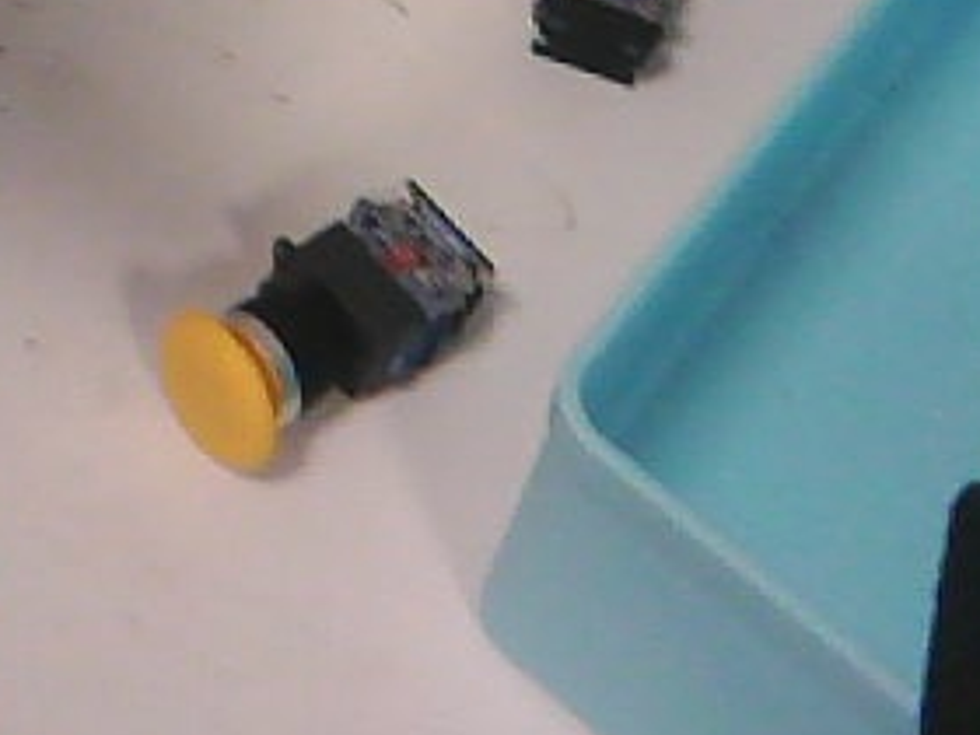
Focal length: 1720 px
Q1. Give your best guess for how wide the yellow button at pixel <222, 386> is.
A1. about 3.6cm

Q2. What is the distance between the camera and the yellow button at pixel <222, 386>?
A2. about 39.3cm

